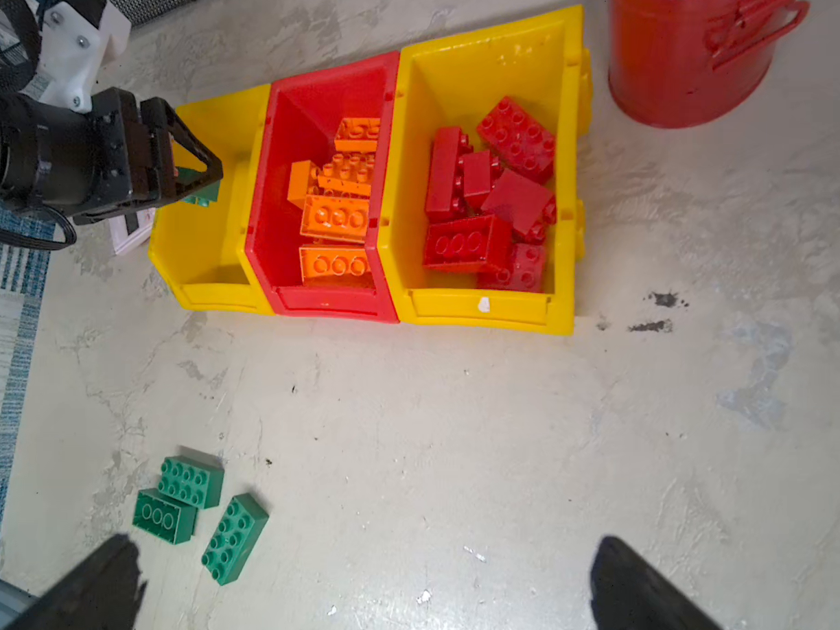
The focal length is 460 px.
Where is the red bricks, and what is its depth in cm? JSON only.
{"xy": [462, 243], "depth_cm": 32.8}
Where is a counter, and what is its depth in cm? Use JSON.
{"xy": [497, 436], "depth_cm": 32.9}
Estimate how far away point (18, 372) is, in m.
0.698
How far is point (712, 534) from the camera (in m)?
0.263
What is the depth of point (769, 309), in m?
0.269
